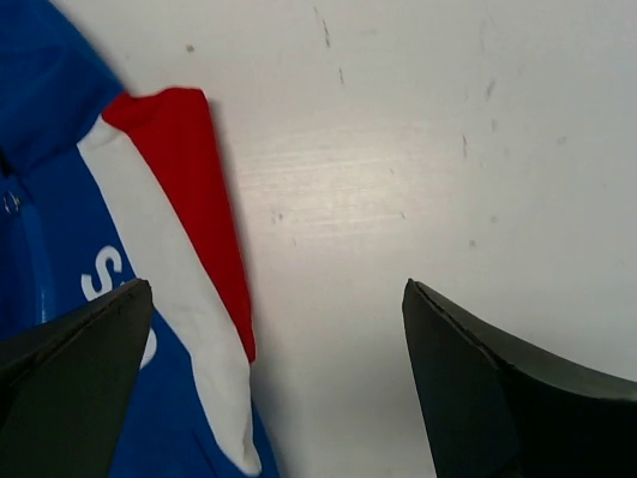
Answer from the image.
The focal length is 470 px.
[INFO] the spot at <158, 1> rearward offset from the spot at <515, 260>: 5.5 centimetres
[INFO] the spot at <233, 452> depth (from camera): 30.9 centimetres
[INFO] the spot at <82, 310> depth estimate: 11.1 centimetres
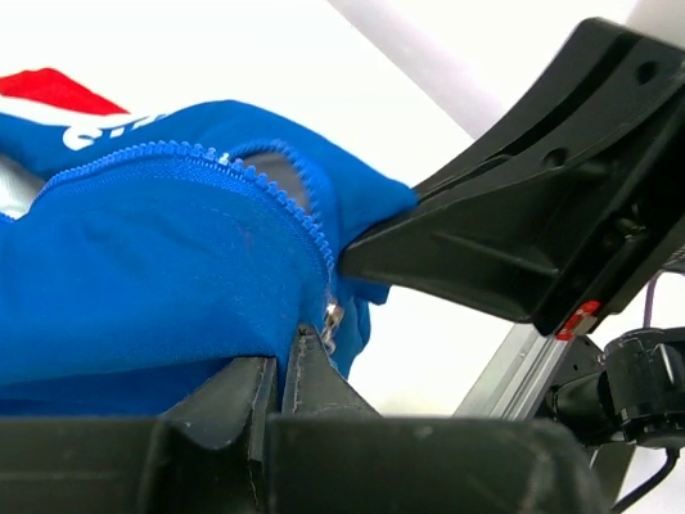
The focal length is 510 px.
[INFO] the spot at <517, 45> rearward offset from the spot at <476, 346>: 13.1 centimetres
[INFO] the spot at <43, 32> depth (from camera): 46.3 centimetres
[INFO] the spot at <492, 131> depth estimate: 19.2 centimetres
